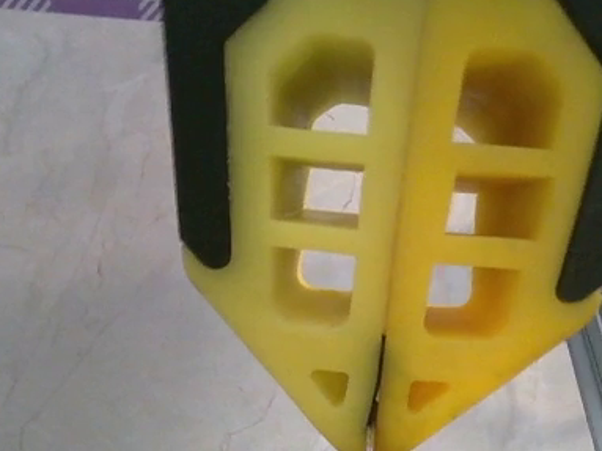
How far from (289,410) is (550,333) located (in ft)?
0.701

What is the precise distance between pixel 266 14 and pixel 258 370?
24.2 cm

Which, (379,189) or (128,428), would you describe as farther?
(128,428)

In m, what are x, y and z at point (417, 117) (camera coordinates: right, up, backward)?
(0.012, 0.011, -0.064)

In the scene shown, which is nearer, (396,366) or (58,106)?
(396,366)

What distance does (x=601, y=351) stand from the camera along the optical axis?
29.6cm

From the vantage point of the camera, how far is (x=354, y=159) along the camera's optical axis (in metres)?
0.066

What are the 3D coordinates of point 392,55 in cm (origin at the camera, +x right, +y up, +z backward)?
(0.9, 1.7, -6.2)

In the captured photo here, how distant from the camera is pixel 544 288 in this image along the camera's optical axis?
6.9 cm

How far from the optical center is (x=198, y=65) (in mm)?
65

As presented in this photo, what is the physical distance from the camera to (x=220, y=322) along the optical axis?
308mm

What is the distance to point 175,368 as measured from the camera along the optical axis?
28.8 centimetres

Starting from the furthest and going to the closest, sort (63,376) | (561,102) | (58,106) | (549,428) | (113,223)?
(58,106) > (113,223) > (63,376) > (549,428) > (561,102)

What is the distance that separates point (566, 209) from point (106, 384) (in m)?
0.256

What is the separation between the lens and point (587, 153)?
0.206ft

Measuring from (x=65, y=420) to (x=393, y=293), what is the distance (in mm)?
236

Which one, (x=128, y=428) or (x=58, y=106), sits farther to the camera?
(x=58, y=106)

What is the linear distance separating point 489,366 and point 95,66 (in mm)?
488

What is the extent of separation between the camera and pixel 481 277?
78mm

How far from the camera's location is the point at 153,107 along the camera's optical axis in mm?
461

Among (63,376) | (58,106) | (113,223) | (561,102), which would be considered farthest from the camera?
(58,106)

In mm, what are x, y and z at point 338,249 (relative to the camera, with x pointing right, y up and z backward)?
(4, -3, -70)

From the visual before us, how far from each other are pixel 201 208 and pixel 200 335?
24.1 cm
